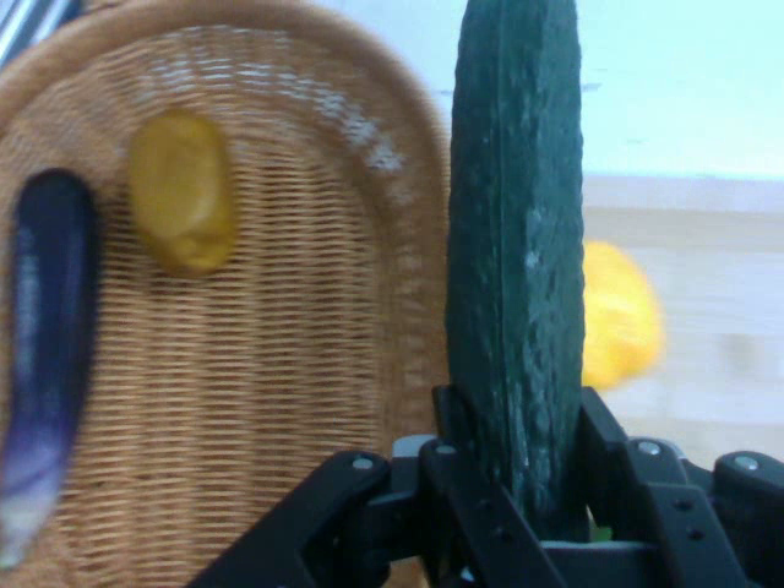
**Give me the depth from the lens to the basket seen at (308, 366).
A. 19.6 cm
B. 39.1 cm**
B.

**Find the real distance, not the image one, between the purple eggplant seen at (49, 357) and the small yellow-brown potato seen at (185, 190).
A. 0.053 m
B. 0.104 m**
B.

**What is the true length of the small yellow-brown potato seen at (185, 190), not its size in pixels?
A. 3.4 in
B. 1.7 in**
A.

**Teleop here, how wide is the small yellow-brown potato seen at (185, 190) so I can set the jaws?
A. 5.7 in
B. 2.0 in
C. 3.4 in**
B.

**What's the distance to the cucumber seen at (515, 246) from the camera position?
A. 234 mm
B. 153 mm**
B.

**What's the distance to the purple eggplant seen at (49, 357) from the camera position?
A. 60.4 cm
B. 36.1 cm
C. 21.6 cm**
B.

